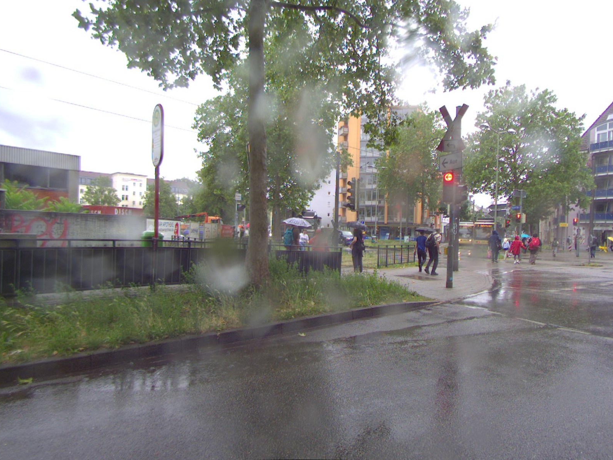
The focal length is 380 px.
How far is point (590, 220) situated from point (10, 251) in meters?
57.0

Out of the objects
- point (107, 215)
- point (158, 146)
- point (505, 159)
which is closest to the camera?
point (158, 146)

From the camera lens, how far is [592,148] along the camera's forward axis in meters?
46.4

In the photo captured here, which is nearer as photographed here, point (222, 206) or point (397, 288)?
point (397, 288)

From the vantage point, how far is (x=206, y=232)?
33.6m

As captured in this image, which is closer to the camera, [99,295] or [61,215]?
[99,295]

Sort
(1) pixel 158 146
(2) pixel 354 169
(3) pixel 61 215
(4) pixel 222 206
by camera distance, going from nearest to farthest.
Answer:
(1) pixel 158 146, (3) pixel 61 215, (4) pixel 222 206, (2) pixel 354 169

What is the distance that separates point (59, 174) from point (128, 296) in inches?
810

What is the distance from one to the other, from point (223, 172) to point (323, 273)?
851 inches

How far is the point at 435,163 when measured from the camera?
10841 mm

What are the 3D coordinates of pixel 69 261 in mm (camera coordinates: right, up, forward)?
(-4017, -510, 6377)

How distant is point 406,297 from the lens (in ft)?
26.2

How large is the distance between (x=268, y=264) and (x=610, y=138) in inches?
2102

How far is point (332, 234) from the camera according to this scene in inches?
1035

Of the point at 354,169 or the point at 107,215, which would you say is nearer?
the point at 107,215

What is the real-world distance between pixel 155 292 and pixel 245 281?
1.56m

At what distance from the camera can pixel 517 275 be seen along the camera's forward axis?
64.0ft

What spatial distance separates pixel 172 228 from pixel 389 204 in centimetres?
4963

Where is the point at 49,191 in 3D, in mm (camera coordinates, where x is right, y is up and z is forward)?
(-13608, 1949, 19947)

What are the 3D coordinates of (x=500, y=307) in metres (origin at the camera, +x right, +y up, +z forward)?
(18.50, -7.08, 35.92)

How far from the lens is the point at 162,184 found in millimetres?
60603

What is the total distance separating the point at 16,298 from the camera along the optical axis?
16.6ft

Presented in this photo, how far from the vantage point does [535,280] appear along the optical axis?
62.9ft
